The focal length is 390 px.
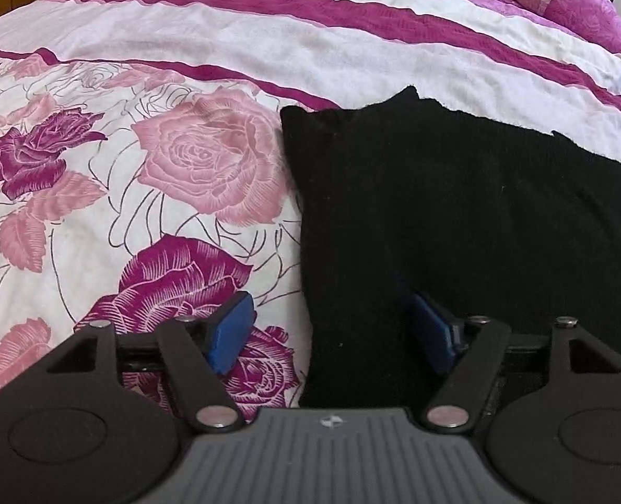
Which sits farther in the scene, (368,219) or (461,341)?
(368,219)

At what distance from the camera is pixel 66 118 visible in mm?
226

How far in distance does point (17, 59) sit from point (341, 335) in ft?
1.37

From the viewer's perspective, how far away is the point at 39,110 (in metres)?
0.23

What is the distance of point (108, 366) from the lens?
76 millimetres

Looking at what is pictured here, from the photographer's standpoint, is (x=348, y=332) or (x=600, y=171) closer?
(x=348, y=332)

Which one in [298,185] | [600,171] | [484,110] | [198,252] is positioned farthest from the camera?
[484,110]

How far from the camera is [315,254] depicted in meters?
0.17

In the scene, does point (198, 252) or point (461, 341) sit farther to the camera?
point (198, 252)

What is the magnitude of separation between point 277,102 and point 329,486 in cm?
26.1

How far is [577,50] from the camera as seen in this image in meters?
0.54

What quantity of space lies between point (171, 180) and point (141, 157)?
0.03m

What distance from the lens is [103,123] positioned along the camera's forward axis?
22.0cm

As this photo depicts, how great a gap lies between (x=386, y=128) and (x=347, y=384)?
0.17m

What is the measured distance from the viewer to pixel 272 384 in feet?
0.45

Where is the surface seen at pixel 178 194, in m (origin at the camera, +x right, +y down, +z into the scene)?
(-0.068, -0.028, 0.190)

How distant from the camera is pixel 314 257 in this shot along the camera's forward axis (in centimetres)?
16.8

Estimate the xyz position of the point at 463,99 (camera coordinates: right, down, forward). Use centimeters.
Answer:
(13.8, -13.6, 31.5)

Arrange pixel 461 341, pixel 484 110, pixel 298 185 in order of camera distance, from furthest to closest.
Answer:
pixel 484 110 > pixel 298 185 > pixel 461 341

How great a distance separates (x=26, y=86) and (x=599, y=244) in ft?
1.46

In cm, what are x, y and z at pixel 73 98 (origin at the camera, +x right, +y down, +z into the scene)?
(-18.4, -11.1, 24.2)

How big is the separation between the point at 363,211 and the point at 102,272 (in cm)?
12.3

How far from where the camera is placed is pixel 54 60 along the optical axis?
0.930 feet
